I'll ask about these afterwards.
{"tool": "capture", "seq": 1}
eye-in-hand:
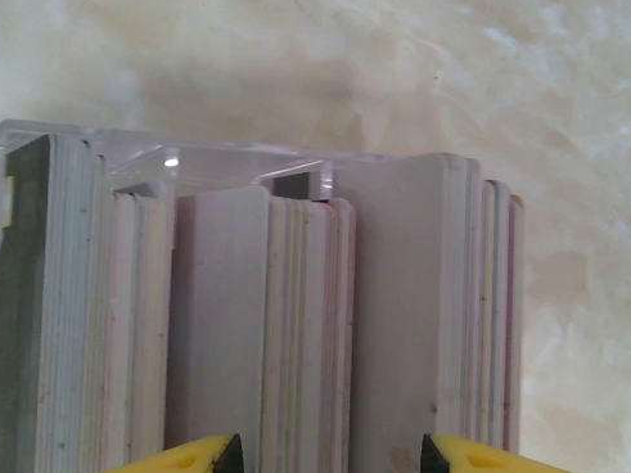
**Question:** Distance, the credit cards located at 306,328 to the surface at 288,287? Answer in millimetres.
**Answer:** 9 mm

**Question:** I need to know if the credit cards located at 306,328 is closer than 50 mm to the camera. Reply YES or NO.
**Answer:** NO

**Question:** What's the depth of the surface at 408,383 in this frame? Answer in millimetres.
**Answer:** 93 mm

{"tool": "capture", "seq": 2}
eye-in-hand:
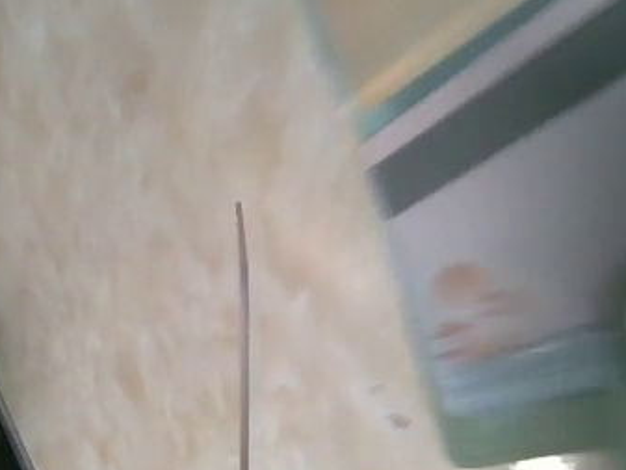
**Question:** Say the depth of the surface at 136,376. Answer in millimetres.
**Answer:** 269 mm

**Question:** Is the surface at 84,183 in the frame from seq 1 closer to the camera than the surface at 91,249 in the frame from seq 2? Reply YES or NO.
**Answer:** YES

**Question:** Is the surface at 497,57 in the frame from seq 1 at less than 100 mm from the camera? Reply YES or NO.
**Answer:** NO

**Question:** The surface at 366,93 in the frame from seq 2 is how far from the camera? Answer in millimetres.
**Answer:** 190 mm

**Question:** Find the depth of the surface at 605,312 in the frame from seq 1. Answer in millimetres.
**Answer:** 225 mm

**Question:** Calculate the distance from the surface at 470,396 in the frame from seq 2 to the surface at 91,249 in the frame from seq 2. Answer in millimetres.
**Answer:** 190 mm

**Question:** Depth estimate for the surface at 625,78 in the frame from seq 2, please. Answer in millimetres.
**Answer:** 140 mm

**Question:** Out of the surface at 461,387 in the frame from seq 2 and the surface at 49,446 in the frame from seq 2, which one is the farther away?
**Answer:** the surface at 49,446 in the frame from seq 2

